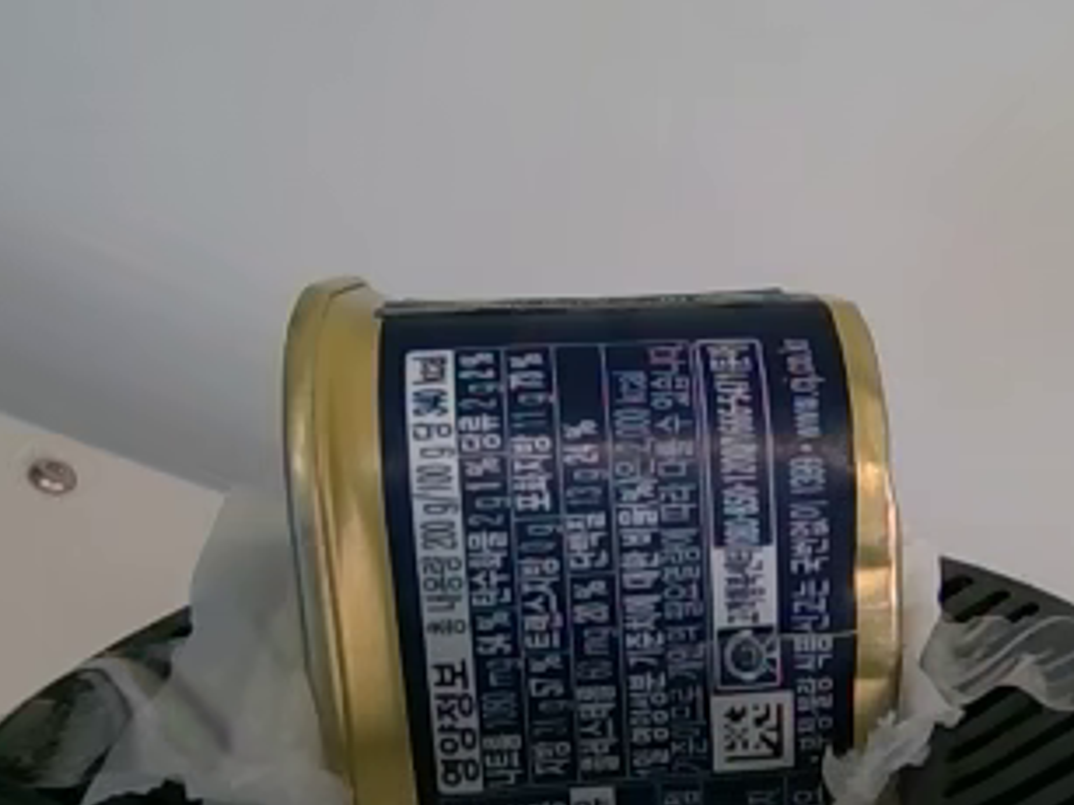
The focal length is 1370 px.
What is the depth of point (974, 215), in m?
0.44
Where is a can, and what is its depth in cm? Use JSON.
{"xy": [599, 523], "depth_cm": 10.5}
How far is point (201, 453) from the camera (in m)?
0.48
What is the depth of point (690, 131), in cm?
42.1
